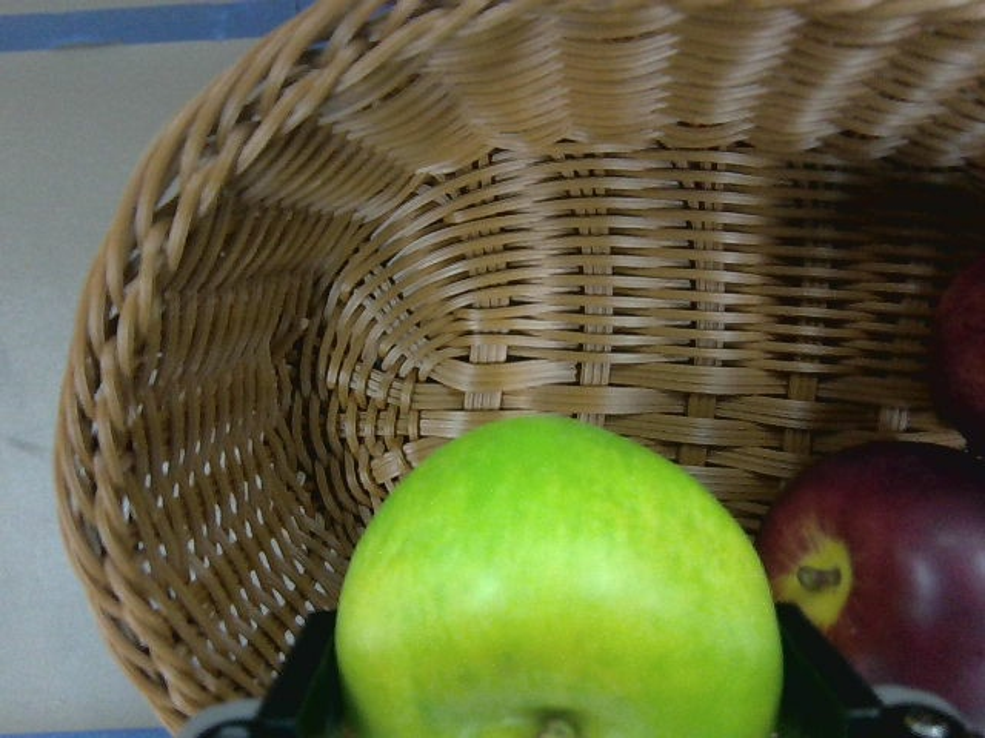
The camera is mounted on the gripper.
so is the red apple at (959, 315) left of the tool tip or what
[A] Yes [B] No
[B]
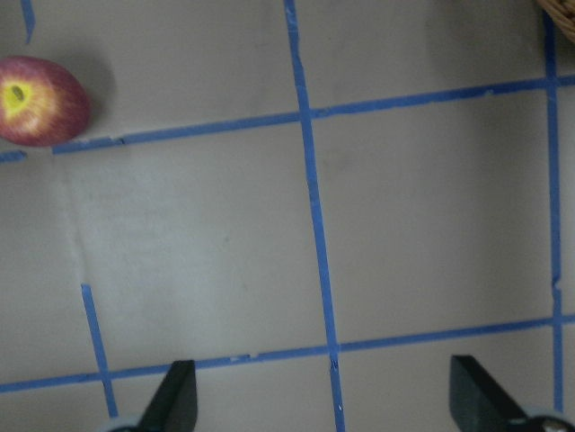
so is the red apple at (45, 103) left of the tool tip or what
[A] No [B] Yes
[B]
